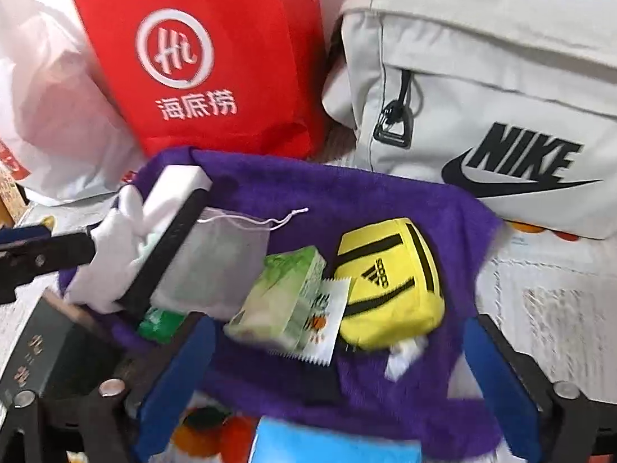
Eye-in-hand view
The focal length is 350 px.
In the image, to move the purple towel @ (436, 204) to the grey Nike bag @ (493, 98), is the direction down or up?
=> Up
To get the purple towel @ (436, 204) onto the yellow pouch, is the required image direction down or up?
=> Down
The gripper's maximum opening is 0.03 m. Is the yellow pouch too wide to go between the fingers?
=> Yes
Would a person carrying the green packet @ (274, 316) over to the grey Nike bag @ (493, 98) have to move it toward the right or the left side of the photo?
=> Right
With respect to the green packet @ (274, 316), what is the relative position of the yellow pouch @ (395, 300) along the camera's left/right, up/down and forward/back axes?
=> 0.077 m to the right / 0.012 m up / 0.009 m back
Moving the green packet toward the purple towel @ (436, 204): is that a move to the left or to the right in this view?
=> Right
